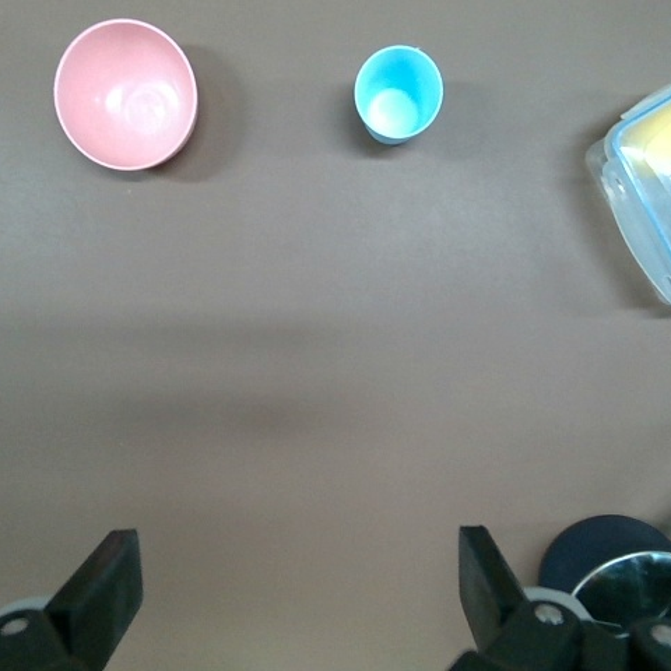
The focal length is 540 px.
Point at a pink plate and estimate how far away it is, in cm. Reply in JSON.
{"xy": [125, 80], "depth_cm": 53.5}
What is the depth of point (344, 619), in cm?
62.4
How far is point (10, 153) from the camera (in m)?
0.567
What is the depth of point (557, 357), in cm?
57.4
